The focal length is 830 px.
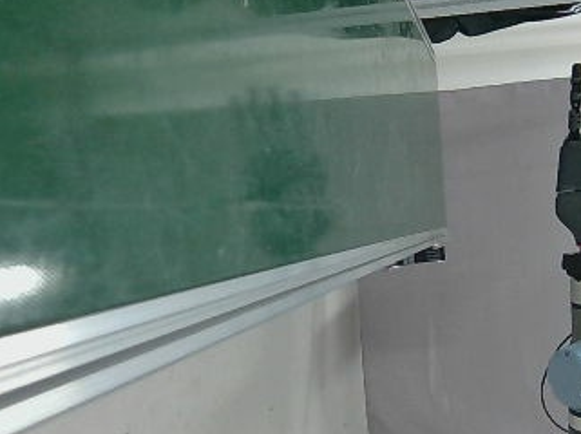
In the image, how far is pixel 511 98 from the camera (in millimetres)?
1493

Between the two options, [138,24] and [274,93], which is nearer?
[138,24]

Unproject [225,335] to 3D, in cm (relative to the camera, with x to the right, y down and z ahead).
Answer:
(-2.1, 3.8, 27.2)

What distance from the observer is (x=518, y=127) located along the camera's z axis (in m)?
1.49

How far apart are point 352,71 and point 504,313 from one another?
105.8 cm

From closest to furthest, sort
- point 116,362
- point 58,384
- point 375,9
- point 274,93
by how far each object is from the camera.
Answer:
point 58,384
point 116,362
point 274,93
point 375,9

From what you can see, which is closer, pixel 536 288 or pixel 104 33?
pixel 104 33

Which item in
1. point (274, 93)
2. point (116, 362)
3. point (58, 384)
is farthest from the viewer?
point (274, 93)

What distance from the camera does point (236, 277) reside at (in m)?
0.28

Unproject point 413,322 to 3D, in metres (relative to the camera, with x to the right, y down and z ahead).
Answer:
(0.228, 0.196, 1.535)

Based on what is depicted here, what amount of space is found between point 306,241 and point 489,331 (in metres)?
1.19

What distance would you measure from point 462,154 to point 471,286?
0.797 feet

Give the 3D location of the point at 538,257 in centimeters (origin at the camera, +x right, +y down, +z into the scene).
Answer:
(44.8, 7.4, 147.6)

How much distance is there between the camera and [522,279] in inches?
58.40

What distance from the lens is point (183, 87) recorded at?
242 millimetres

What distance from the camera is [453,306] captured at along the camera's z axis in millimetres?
1515

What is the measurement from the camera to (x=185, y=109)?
241 millimetres

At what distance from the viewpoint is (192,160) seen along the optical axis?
245 millimetres

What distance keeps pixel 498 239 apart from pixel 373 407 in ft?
1.28

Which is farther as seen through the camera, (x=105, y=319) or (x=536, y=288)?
(x=536, y=288)

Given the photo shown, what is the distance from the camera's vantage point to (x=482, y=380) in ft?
4.94

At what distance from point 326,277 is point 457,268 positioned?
1.13 m

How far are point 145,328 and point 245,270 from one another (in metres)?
0.08
